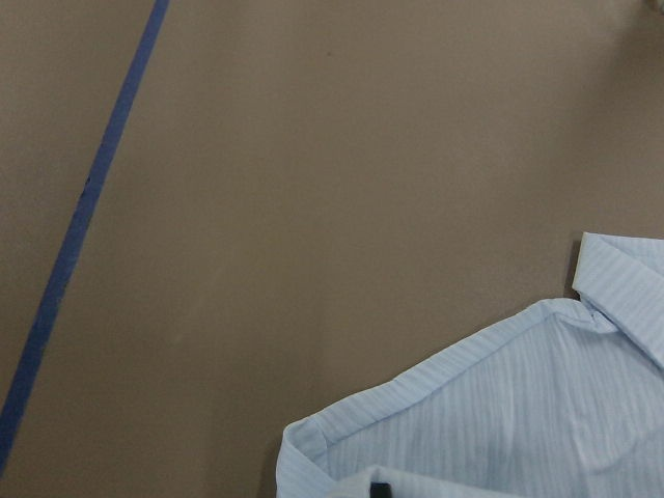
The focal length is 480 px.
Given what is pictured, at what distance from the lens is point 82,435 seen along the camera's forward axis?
217 mm

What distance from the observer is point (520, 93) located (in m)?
0.326

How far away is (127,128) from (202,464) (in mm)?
196

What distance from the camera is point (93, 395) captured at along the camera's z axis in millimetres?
224

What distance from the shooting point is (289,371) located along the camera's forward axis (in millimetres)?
236

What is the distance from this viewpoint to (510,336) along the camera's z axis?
9.92 inches

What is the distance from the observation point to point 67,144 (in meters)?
0.282

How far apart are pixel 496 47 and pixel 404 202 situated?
15.2cm

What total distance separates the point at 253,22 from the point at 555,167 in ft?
0.737

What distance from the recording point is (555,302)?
26.3 cm

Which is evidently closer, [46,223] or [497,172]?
[46,223]

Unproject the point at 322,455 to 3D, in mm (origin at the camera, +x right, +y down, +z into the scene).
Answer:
(-5, 93, 220)

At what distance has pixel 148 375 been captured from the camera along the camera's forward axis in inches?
9.07

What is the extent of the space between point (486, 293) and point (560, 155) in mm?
113

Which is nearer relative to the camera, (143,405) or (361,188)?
(143,405)

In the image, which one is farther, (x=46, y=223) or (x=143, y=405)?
(x=46, y=223)

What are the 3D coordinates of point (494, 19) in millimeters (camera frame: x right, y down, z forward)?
(120, -172, 356)

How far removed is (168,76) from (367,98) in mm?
129

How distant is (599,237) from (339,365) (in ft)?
0.561

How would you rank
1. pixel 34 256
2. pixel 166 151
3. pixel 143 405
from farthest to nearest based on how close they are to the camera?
pixel 166 151
pixel 34 256
pixel 143 405

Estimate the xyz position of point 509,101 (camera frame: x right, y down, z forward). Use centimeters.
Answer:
(11.9, -10.1, 32.2)

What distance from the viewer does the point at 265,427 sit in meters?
0.224

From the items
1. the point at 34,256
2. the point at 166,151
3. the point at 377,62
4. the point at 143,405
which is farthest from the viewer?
the point at 377,62
